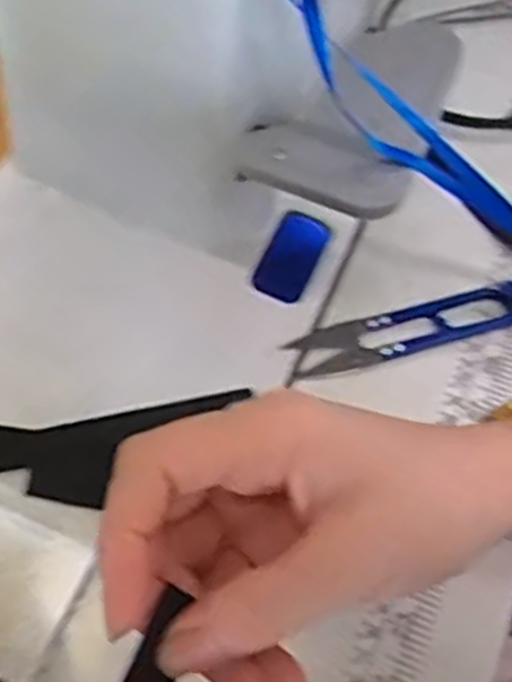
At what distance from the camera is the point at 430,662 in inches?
13.80

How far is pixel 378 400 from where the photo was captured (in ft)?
1.371

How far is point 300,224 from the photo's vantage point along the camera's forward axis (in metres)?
0.434

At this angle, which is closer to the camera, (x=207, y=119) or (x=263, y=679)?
(x=263, y=679)

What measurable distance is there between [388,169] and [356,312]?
10.5 cm

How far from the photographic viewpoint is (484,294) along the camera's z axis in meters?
0.439

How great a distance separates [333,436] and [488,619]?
15.0 cm

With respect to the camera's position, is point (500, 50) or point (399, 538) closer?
point (399, 538)

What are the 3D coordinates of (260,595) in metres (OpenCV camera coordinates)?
(0.001, 0.064, 0.228)

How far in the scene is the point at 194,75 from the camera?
335 millimetres

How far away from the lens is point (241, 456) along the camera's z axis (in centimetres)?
23.5

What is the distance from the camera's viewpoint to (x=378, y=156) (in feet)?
1.177

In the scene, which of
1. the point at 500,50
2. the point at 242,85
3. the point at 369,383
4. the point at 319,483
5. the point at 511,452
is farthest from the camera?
the point at 500,50

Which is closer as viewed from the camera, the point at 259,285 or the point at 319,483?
the point at 319,483

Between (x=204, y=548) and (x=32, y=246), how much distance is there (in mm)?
233

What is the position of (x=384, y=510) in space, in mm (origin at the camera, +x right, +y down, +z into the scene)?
(34, 45, 240)

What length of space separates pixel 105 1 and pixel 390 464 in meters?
0.192

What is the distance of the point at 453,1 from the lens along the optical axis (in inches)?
23.61

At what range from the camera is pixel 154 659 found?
0.234 m

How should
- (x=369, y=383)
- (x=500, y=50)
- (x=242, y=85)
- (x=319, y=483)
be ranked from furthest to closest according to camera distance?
(x=500, y=50), (x=369, y=383), (x=242, y=85), (x=319, y=483)

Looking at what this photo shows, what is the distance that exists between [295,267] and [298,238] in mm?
14

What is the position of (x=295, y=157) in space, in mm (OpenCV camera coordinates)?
(16, -74, 359)

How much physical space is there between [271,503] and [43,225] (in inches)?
9.58
